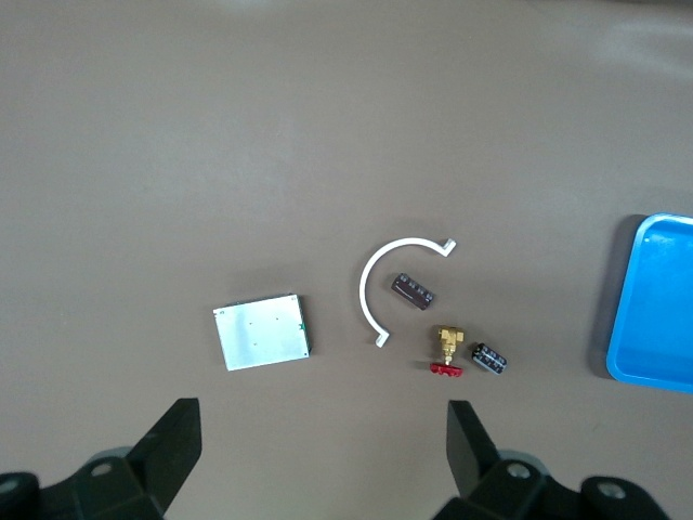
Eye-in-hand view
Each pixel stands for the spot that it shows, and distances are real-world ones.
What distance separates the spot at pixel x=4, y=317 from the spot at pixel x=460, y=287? Around 0.739 meters, point to point.
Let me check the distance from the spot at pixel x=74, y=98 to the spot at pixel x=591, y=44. Estimated: 0.790 meters.
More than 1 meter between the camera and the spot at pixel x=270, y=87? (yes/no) no
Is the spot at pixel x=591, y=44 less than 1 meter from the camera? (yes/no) yes
